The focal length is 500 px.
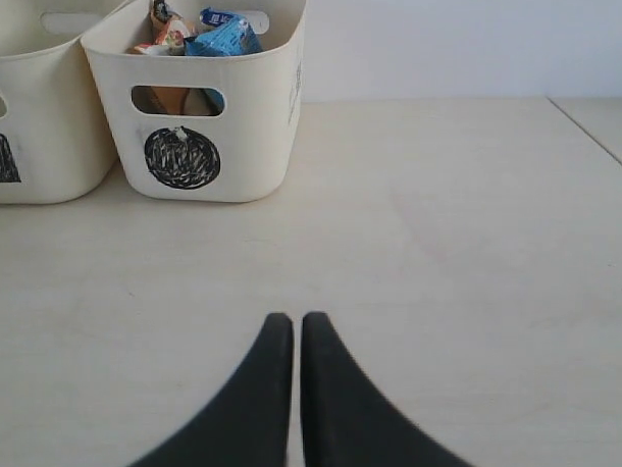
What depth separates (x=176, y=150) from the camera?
43.3cm

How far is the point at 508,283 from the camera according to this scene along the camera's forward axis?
391 mm

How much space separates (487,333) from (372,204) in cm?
17.0

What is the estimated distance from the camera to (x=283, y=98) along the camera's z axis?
435 mm

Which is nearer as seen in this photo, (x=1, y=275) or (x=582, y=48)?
(x=1, y=275)

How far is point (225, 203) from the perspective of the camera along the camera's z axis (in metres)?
0.48

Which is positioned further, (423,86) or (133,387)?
(423,86)

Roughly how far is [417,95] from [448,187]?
0.710ft

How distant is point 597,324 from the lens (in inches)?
14.12

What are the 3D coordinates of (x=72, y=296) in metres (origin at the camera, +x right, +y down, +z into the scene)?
(-0.179, 0.047, 0.381)

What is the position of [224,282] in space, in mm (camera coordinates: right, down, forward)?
(-67, 38, 391)

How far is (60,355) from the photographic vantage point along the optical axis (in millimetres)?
337

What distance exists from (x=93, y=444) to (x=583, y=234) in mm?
406

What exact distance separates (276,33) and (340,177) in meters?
0.20

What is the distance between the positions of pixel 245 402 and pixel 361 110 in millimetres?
606

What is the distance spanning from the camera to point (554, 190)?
498 mm

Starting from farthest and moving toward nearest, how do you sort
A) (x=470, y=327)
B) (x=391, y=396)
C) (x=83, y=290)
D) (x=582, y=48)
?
(x=582, y=48)
(x=83, y=290)
(x=470, y=327)
(x=391, y=396)

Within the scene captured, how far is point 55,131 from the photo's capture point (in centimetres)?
42.7

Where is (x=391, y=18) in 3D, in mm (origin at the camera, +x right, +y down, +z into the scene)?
(97, -259, 602)

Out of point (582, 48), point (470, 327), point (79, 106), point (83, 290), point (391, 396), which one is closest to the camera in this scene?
point (391, 396)

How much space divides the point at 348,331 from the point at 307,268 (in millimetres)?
72

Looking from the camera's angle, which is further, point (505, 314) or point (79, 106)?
point (79, 106)

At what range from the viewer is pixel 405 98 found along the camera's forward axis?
67.0cm
